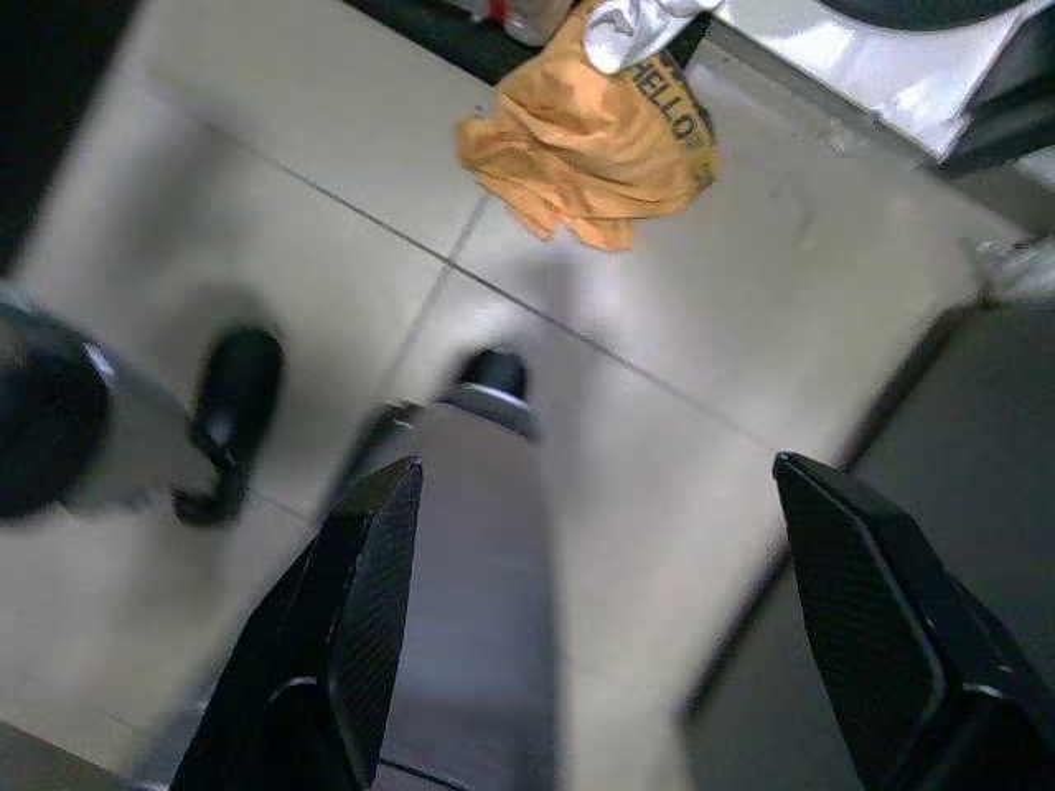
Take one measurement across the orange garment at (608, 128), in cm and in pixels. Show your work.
Physical span ≈ 18.1 cm
Edges: (519, 218), (675, 62)
Span in pixels = √((675 − 519)² + (218 − 62)²) = 221 px
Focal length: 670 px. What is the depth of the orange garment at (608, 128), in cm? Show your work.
Distance from the camera = focal length × physical span ÷ span in pixels = 670 × 18.1 ÷ 221 = 54.9 cm
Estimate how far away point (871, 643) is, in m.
0.078
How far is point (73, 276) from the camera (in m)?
0.613
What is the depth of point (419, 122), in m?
0.592
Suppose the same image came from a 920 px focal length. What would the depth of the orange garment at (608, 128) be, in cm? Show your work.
Distance from the camera = focal length × physical span ÷ span in pixels = 920 × 18.1 ÷ 221 = 75.3 cm
